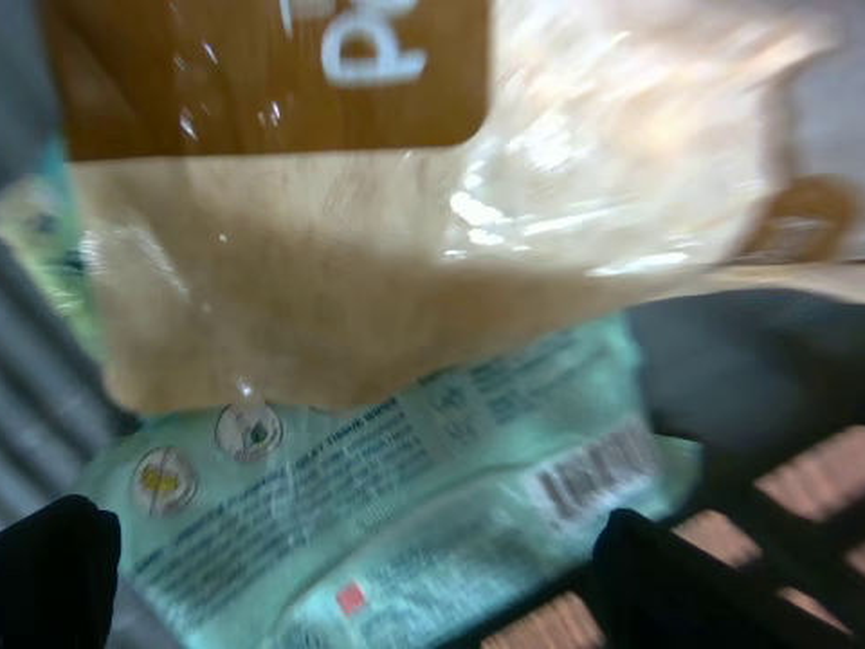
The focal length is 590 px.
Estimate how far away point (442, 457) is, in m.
0.117
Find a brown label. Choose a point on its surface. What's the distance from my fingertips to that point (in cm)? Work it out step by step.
Where the fingertips would meet: pixel (347, 533), depth ≈ 9.5 cm
Brown label: pixel (813, 213), depth ≈ 8.8 cm
Forward = object depth − fingertip depth = 8.8 − 9.5 = -0.7 cm
Right of the fingertips ≈ 7.1 cm
Down from the fingertips ≈ -5.1 cm
Straight-line distance = √(forward² + right² + down²) = √((-0.7)² + 7.1² + (-5.1)²) = 8.8 cm
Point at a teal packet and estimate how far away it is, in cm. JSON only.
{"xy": [348, 529], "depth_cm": 11.7}
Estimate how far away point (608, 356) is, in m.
0.116
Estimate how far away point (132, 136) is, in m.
0.090
